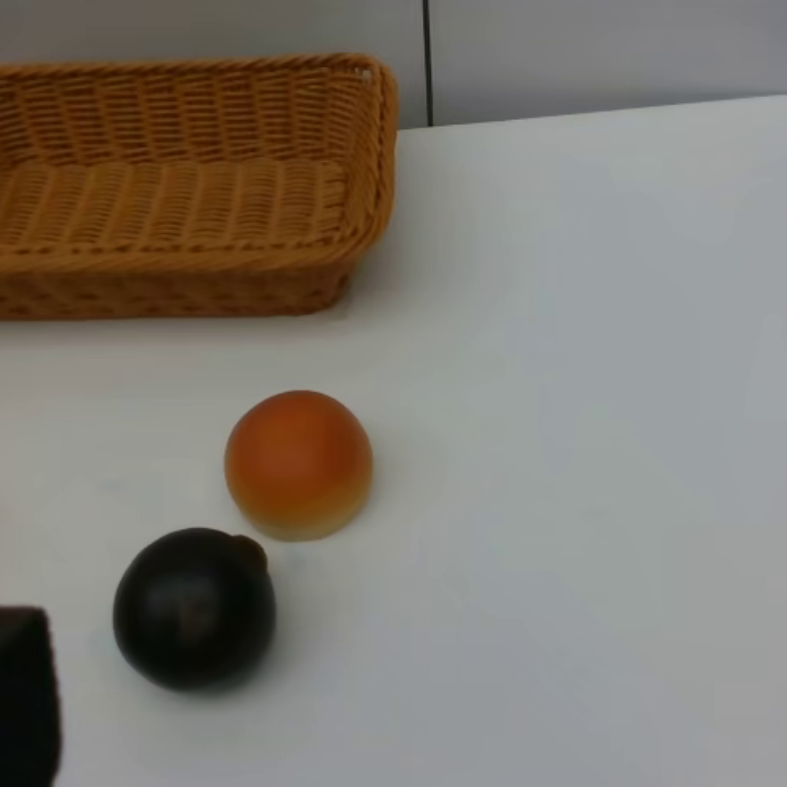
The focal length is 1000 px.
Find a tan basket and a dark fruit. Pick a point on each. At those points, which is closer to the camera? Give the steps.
Tan basket: at (220, 187), depth ≈ 64.9 cm
Dark fruit: at (194, 610), depth ≈ 37.0 cm
Depths: 37.0 < 64.9
Closer: dark fruit
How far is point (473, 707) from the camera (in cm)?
39.6
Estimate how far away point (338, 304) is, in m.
0.56
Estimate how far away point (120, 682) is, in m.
0.41
